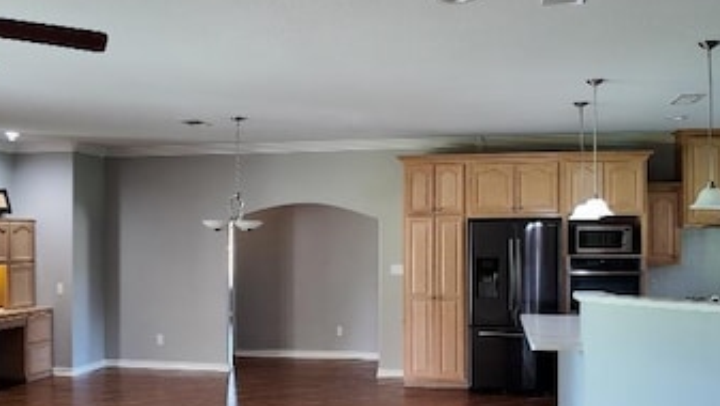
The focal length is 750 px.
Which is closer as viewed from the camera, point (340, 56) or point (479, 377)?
point (340, 56)

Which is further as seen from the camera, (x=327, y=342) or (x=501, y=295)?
(x=327, y=342)

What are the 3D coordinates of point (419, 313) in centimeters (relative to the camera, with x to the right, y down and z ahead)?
(59, 110, 741)

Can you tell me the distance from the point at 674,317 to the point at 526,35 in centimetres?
162

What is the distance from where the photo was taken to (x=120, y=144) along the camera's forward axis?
837 centimetres

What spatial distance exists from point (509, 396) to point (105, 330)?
4.74 m

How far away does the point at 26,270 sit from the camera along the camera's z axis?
7920 mm

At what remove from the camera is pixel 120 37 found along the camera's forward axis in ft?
12.9

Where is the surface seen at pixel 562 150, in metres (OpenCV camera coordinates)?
(2.01, -0.51, 7.49)

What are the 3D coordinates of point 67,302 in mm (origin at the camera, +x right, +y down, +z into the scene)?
(-3247, 1106, 8259)

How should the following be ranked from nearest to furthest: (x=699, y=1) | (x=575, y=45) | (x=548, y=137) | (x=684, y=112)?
(x=699, y=1) → (x=575, y=45) → (x=684, y=112) → (x=548, y=137)

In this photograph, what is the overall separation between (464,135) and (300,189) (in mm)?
1913

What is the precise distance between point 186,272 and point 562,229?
4.20 metres

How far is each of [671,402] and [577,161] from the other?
3.69 metres

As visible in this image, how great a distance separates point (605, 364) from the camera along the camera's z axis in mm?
4220

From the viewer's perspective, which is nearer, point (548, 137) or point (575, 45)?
point (575, 45)

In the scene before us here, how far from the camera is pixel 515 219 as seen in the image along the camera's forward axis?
7208 millimetres

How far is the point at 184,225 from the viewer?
8.62m

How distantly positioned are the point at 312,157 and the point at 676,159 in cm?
379

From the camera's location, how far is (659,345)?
388cm

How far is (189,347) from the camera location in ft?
28.2

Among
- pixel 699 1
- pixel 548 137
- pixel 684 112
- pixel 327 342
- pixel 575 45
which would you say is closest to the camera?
pixel 699 1

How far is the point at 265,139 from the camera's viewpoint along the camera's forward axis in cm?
802
